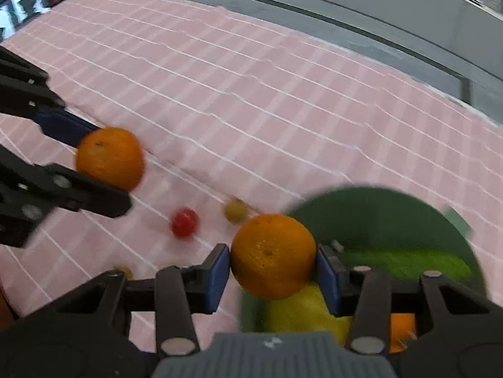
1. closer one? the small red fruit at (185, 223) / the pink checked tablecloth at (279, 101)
small red fruit
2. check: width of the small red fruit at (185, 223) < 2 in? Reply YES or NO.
YES
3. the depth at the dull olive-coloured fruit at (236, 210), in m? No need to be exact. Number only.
0.30
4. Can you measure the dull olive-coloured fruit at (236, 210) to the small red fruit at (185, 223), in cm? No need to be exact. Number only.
5
